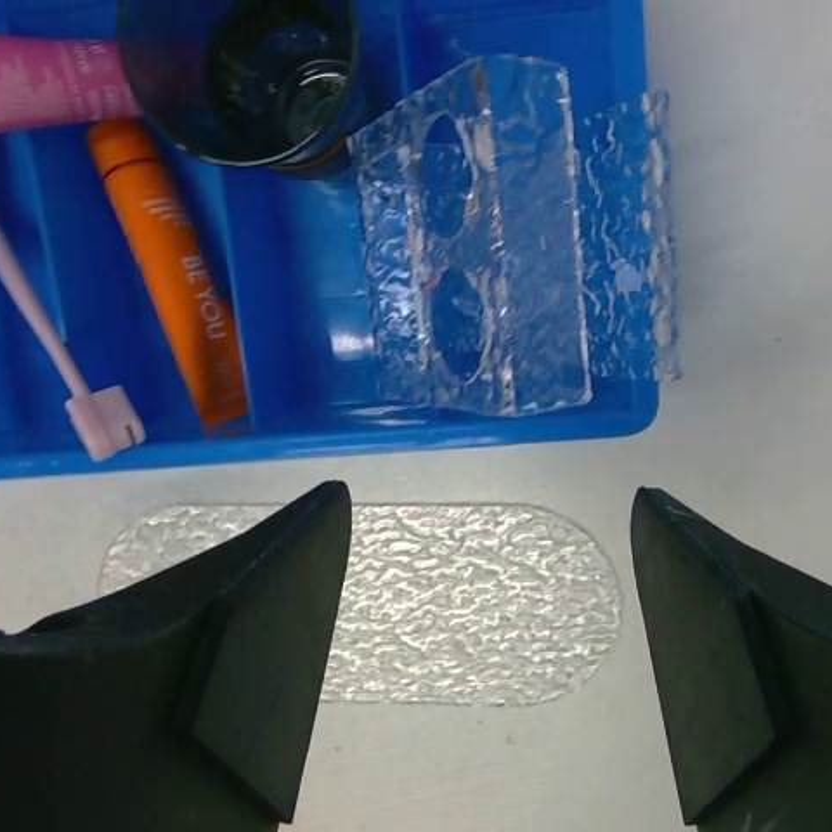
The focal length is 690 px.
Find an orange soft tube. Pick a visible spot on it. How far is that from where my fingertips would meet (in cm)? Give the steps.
Where the fingertips would meet: pixel (487, 499), depth: about 14.9 cm
Orange soft tube: pixel (198, 321), depth: about 32.5 cm
Ahead = object depth - fingertip depth = 32.5 - 14.9 = 17.6 cm
Right of the fingertips: about -14.2 cm
Down from the fingertips: about -6.3 cm
Straight-line distance = sqrt(ahead^2 + right^2 + down^2) = sqrt(17.6^2 + (-14.2)^2 + (-6.3)^2) = 23.5 cm
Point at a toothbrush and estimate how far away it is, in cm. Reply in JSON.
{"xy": [106, 420], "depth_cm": 27.5}
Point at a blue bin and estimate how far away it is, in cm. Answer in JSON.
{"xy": [283, 238], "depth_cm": 34.2}
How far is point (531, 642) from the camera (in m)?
0.38
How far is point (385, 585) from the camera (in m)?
0.38
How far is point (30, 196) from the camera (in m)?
0.35
